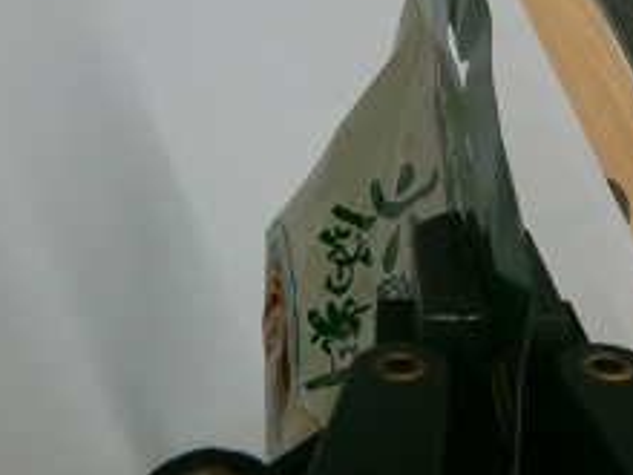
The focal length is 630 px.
The distance from the camera to the point at column 205, row 240 comes out to 36.6 centimeters.
The point at column 312, row 15 is at a depth of 41.2 centimeters.
The distance from the camera to the point at column 21, row 231 comes out to 34.8 centimeters.
